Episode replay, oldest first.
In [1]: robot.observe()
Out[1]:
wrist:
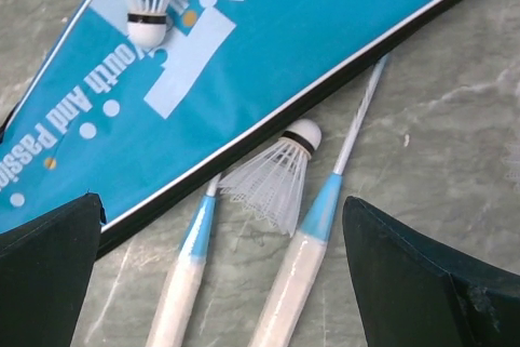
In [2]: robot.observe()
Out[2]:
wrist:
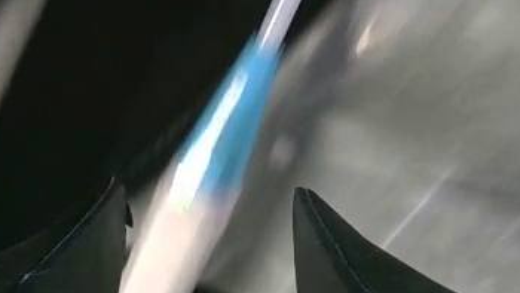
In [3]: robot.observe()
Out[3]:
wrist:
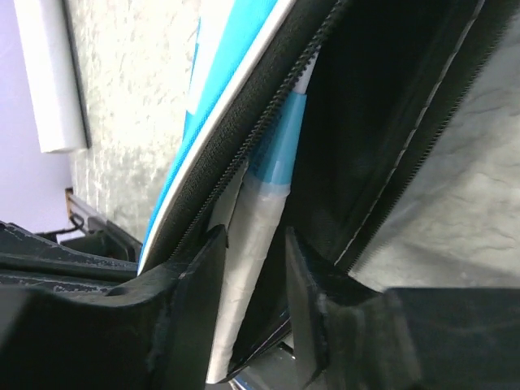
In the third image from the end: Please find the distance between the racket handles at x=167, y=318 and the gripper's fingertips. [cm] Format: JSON {"answer_cm": 19.5}
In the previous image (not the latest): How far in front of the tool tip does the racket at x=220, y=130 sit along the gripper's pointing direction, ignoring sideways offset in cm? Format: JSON {"answer_cm": 2.5}
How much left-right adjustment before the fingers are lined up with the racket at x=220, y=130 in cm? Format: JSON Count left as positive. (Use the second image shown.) {"left_cm": -0.3}
